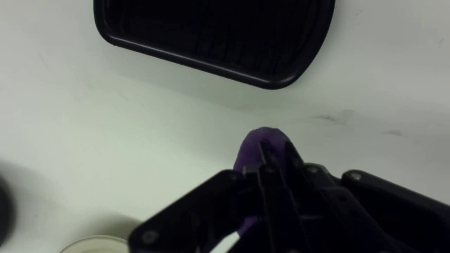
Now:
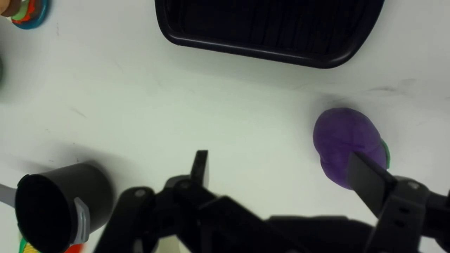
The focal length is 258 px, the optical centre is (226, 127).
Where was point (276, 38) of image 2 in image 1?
[223, 53]
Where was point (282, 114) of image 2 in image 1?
[223, 133]
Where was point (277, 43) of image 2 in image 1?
[224, 59]
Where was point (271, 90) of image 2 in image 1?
[214, 107]
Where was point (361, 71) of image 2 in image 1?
[305, 97]
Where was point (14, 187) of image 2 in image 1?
out of view
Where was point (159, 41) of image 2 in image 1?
[96, 40]
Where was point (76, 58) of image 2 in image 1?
out of view
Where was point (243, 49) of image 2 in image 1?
[186, 58]
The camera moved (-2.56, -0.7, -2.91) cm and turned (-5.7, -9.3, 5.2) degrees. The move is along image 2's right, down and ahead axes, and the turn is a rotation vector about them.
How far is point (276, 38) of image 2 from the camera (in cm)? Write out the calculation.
Same point in image 1: (223, 53)
Lens distortion: small
With the camera's turn undone = (223, 53) rotated by (5.7, 9.3, -5.2) degrees = (258, 22)
Disparity in x = 258 - 276 = -18 px
Pixels from centre = 258 - 226 = 32 px
Depth = (focal length * move right - pixels from centre * move ahead) / disparity = (258 * (-2.56) - 32 * (-2.91)) / (-18) = (-660.48 - (-93.12)) / (-18) = -567.36 / (-18) = 31.5 cm
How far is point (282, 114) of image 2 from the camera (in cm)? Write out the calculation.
Same point in image 1: (223, 133)
Lens distortion: small
With the camera's turn undone = (223, 133) rotated by (5.7, 9.3, -5.2) degrees = (265, 106)
Disparity in x = 265 - 282 = -17 px
Pixels from centre = 265 - 226 = 39 px
Depth = (focal length * move right - pixels from centre * move ahead) / disparity = (258 * (-2.56) - 39 * (-2.91)) / (-17) = (-660.48 - (-113.49)) / (-17) = -546.99 / (-17) = 32.2 cm
